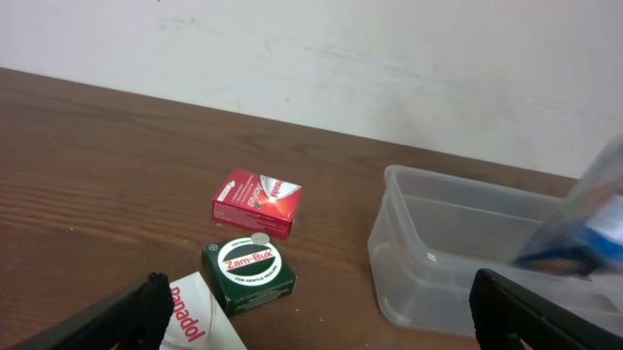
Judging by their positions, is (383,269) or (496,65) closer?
(383,269)

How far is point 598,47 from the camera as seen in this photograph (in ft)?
1.841

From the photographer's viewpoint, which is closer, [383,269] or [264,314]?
[264,314]

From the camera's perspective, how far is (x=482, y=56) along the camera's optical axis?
1.847 ft

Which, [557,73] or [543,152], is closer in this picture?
[557,73]

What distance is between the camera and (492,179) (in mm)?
606

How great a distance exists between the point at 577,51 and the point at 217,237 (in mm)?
685

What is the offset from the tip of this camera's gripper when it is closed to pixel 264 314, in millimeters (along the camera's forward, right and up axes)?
(171, -41, -84)

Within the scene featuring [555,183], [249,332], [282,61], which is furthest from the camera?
[555,183]

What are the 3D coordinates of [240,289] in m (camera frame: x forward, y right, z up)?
(0.257, -0.060, -0.092)

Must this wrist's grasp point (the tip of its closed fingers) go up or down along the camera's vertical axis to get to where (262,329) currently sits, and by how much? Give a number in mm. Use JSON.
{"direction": "down", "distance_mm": 91}

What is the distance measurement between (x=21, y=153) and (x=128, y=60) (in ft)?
0.819

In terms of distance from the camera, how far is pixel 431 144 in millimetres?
652

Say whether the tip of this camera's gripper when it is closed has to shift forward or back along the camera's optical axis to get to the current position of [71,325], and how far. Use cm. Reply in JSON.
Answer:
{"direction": "back", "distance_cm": 3.4}

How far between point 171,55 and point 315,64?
0.250 meters

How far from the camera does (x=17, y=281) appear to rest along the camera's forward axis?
243 millimetres

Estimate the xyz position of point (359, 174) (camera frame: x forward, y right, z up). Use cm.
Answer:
(50.7, 7.3, 0.2)

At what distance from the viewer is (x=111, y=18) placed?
512 mm

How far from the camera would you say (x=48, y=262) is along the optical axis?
260mm

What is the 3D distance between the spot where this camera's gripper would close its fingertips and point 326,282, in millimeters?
227

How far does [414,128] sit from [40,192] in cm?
58.5

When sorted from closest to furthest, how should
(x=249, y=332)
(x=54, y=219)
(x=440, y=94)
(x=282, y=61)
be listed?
(x=249, y=332)
(x=54, y=219)
(x=282, y=61)
(x=440, y=94)

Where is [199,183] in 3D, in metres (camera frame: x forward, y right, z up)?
(0.395, -0.144, -0.009)

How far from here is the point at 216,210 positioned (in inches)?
13.24

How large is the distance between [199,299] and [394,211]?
174 millimetres

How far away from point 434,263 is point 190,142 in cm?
38.1

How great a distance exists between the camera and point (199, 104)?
590mm
